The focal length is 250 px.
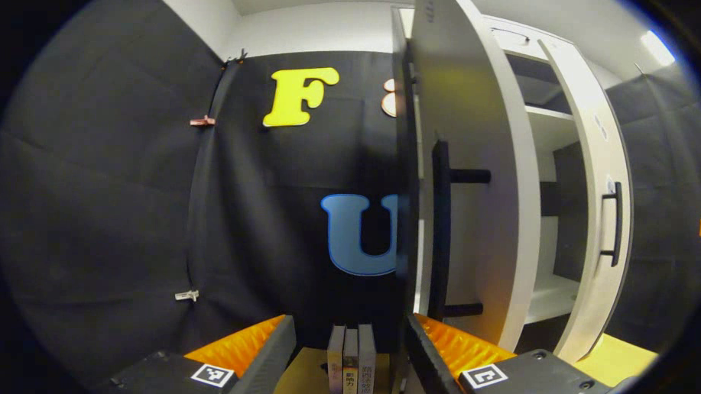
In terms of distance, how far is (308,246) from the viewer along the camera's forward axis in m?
0.671

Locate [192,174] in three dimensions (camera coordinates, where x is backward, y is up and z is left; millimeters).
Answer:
(-735, 95, 561)

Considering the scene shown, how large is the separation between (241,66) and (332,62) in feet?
1.249

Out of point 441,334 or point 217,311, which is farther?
point 217,311

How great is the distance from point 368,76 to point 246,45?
2.189 feet

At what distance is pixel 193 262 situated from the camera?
0.686 metres

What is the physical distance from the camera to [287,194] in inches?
27.38

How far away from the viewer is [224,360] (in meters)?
0.076

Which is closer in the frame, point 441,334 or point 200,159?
point 441,334

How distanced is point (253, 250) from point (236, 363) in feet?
2.163

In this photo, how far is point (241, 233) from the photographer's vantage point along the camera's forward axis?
2.266 ft

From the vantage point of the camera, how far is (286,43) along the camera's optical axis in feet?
2.756

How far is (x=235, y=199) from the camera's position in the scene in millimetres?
706

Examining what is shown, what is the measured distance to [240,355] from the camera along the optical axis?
0.272ft

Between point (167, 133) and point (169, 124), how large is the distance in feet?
0.119

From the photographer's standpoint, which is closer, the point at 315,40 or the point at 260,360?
the point at 260,360

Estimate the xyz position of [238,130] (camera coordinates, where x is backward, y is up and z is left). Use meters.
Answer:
(-0.740, 0.259, 0.381)
